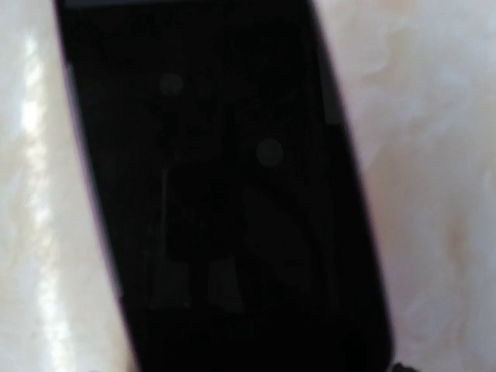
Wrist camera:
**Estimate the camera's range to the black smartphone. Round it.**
11cm

